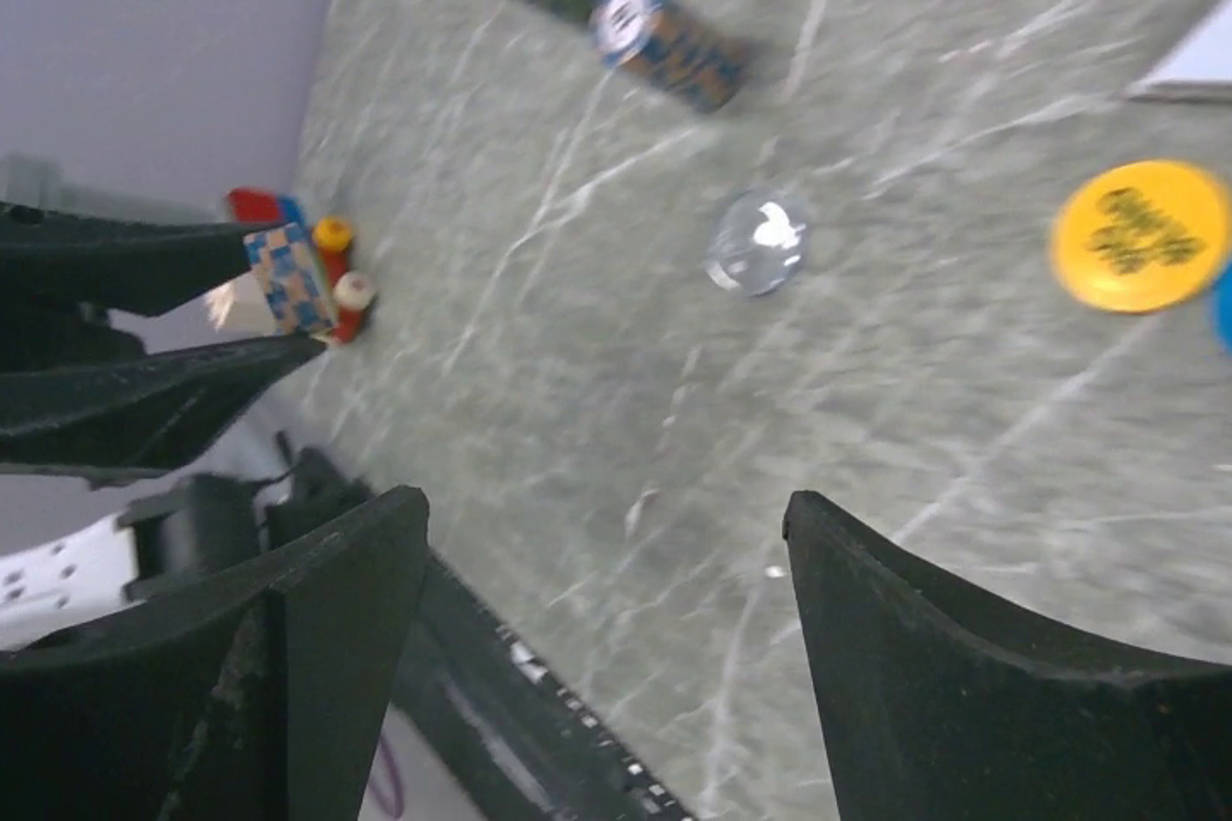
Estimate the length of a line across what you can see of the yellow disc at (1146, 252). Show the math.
Real span ≈ 5.0 cm
Opposite edges: (1146, 161), (1146, 310)
Span in the image = 310 - 161 = 149 px
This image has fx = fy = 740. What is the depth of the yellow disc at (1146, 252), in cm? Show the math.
Distance = focal length × real span / span in the image = 740 × 5.0 / 149 = 24.8 cm
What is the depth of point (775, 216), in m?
0.34
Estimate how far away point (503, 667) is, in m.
0.46
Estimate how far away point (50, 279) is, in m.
0.25
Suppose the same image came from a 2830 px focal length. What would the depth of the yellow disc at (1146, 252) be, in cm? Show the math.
Distance = focal length × real span / span in the image = 2830 × 5.0 / 149 = 95.0 cm
